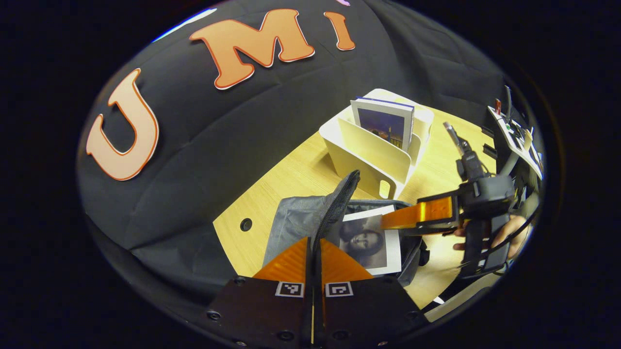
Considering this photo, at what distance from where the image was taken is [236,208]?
58.4 cm

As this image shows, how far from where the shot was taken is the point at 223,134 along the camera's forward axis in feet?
1.332

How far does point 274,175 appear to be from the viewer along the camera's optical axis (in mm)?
631

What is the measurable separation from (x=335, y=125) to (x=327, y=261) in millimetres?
414

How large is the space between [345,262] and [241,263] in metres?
0.483

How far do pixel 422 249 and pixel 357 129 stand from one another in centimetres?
39.7

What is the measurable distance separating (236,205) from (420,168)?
722 mm

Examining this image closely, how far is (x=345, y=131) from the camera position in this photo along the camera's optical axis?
1.450 ft

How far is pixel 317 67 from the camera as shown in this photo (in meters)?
0.459

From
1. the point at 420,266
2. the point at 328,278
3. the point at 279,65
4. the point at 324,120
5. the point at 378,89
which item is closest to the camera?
the point at 328,278

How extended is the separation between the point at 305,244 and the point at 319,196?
34.7cm

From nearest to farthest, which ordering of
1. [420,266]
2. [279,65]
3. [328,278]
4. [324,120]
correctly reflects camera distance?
[328,278], [420,266], [279,65], [324,120]

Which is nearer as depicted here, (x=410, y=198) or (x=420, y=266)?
(x=420, y=266)

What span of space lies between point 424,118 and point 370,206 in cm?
37.8

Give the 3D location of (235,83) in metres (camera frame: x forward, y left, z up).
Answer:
(0.323, 0.209, 0.297)

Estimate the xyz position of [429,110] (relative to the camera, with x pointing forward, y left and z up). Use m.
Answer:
(0.373, -0.420, 0.263)

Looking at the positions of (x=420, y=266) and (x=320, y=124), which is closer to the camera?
(x=420, y=266)

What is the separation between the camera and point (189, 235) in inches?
19.21

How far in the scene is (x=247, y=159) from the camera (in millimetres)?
536

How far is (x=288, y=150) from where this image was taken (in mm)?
668

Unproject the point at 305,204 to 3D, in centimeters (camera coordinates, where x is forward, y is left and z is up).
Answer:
(45.3, 1.2, -9.4)

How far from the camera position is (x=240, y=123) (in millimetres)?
427

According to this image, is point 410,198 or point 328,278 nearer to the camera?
point 328,278
